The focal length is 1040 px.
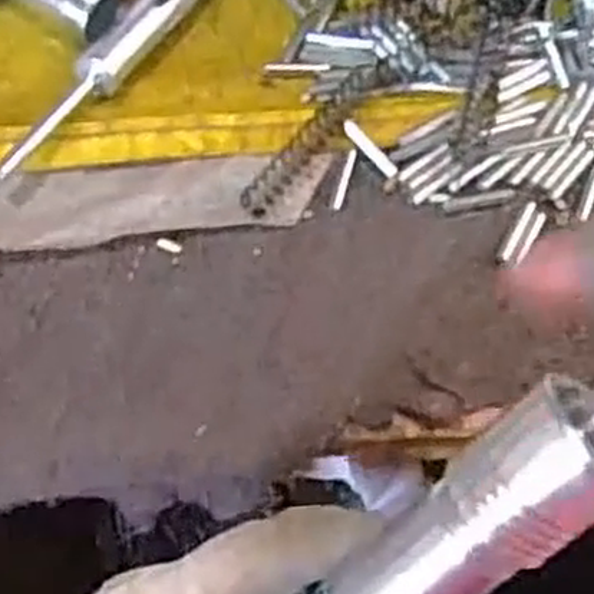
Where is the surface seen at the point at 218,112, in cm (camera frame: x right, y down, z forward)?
(-3.0, -7.2, 40.1)

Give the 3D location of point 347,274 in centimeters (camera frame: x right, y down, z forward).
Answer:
(1.8, -0.8, 38.3)

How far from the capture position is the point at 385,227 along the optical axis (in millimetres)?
394

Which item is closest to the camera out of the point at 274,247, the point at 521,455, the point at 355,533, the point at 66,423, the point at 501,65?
the point at 521,455

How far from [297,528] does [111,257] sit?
0.15 m

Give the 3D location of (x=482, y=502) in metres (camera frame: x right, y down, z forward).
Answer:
(0.040, 0.044, 0.235)

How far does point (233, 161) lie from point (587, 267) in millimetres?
208

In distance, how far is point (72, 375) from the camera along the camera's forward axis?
1.147 feet

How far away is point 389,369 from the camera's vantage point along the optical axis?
0.37 metres

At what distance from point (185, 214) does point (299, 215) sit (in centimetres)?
4.3

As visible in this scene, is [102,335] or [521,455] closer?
[521,455]

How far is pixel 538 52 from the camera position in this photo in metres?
0.43

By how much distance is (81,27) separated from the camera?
1.300 ft

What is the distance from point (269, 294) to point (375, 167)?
0.227 feet

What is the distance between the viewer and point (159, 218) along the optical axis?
0.38 metres

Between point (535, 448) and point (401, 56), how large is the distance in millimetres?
233

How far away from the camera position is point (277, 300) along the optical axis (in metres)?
0.38

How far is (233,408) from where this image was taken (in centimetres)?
35.5

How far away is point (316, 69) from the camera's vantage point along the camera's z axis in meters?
0.42

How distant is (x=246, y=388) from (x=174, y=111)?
0.374 ft

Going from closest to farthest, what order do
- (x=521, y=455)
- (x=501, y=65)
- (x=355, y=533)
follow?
(x=521, y=455)
(x=355, y=533)
(x=501, y=65)

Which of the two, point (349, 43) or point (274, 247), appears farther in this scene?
point (349, 43)
